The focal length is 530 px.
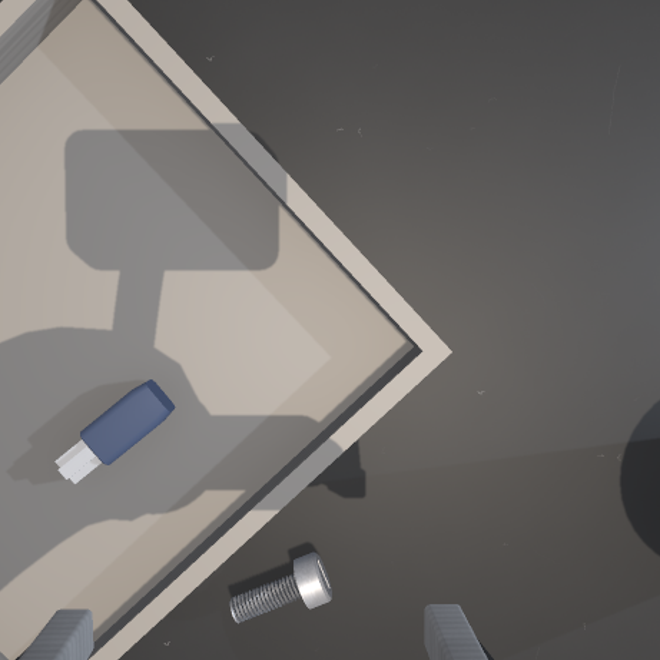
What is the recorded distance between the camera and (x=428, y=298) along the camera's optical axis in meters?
0.21

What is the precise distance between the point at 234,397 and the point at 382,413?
0.194 feet

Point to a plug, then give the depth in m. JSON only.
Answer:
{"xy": [116, 430], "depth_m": 0.195}

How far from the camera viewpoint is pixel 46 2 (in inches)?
7.23

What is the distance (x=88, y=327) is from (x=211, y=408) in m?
0.06

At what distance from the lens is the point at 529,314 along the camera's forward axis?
0.701 feet

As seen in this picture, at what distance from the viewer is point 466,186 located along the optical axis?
0.21 metres

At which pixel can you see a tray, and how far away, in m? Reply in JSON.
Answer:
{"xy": [99, 298], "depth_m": 0.203}

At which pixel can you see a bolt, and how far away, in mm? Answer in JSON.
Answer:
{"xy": [287, 590], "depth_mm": 205}

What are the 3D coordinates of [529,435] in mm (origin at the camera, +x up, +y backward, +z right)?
(-43, -217, 80)

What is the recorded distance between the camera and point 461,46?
205mm

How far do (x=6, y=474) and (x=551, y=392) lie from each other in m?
0.22

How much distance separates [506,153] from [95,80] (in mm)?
158

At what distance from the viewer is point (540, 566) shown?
0.725ft

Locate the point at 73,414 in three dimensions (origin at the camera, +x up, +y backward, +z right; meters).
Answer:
(-0.034, -0.206, -0.101)

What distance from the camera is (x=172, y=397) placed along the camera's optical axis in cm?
20.7

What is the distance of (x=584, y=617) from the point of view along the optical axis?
0.22m
